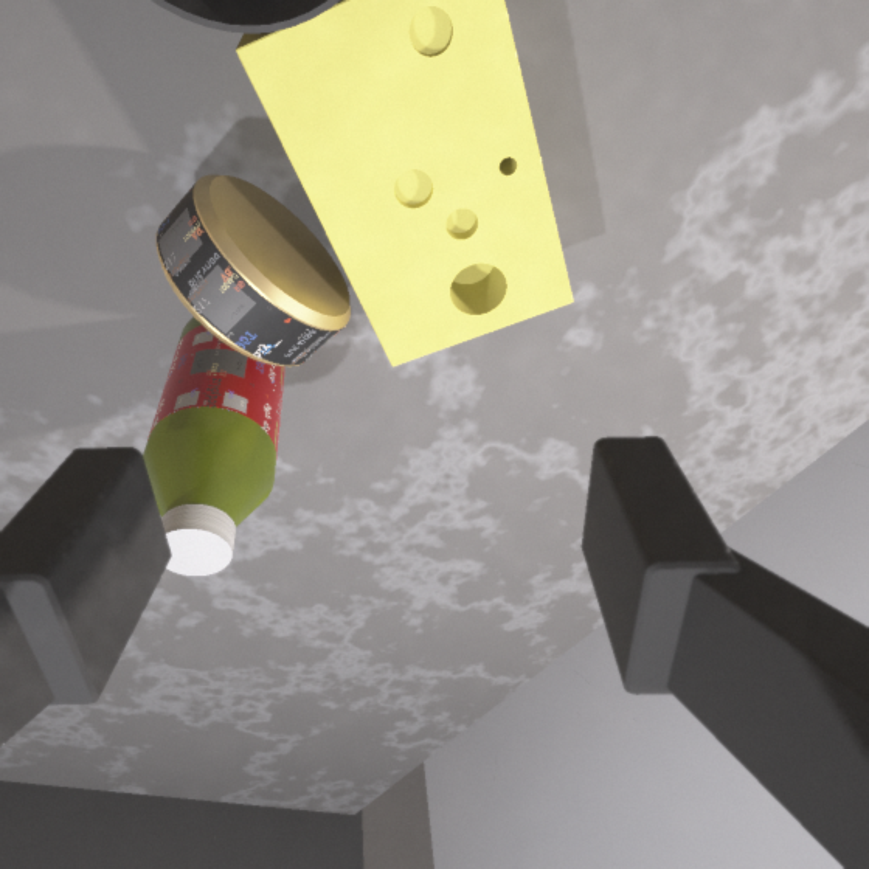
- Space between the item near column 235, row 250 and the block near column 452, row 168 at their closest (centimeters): 0.6
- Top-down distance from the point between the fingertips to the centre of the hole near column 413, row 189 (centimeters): 3.9
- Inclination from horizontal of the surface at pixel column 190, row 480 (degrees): 61
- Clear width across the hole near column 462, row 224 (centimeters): 1.4
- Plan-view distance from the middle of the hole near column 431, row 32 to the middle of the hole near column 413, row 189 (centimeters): 5.5
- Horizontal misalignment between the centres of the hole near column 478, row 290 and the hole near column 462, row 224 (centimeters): 3.3
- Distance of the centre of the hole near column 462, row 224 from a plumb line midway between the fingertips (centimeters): 6.4
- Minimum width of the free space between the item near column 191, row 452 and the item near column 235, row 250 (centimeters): 2.3
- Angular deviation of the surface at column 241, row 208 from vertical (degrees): 0
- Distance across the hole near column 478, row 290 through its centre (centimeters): 2.7
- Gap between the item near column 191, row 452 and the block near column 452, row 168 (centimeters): 6.0
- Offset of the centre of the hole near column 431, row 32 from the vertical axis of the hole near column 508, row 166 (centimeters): 5.7
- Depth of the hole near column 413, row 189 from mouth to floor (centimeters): 0.5
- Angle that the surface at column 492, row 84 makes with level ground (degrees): 0
